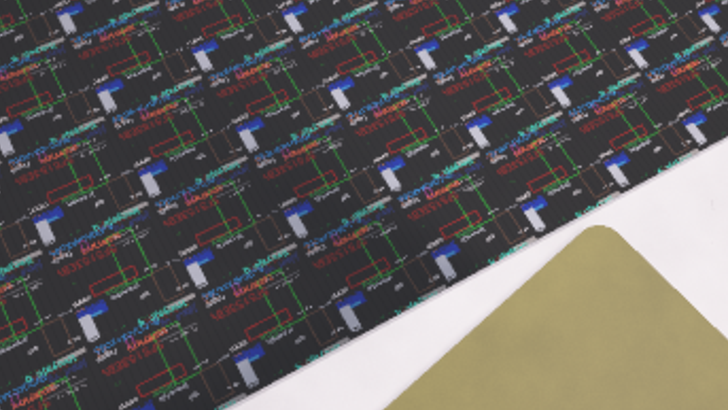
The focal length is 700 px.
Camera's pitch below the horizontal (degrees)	66 degrees
